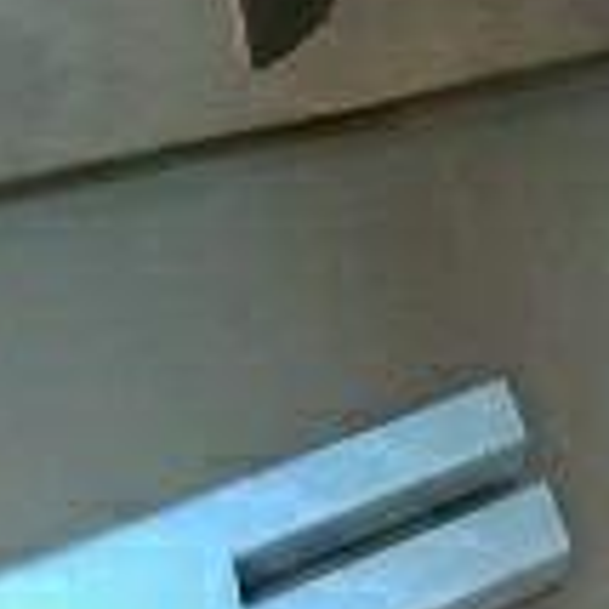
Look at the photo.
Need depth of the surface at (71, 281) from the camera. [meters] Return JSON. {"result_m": 0.27}
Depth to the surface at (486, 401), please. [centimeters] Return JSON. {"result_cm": 22}
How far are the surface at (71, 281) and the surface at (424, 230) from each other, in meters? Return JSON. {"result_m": 0.10}
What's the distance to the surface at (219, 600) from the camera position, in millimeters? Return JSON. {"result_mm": 201}
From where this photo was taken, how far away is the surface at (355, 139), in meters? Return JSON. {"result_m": 0.29}
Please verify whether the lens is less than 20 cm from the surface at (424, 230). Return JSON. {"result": false}
